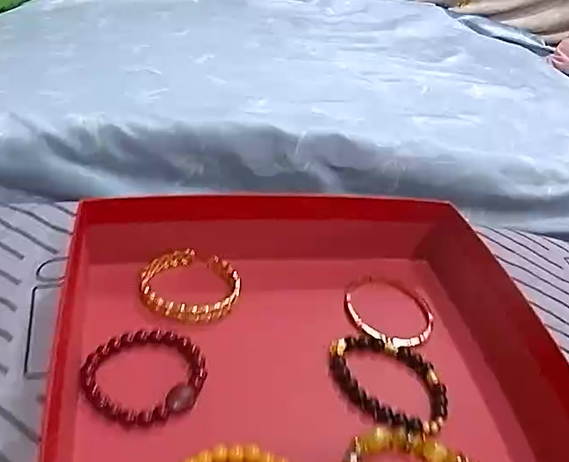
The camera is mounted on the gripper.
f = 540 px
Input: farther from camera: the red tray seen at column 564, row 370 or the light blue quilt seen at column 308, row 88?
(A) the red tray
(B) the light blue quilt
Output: B
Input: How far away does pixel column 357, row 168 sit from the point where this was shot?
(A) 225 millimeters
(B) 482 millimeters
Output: B
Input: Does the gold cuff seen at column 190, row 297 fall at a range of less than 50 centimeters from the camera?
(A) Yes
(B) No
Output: A
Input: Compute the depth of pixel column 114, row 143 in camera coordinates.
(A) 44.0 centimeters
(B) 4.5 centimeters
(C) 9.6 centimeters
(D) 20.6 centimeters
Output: A
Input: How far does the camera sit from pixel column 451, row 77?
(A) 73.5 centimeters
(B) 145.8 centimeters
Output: A
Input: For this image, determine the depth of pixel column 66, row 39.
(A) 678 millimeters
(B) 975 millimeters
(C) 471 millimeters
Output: A
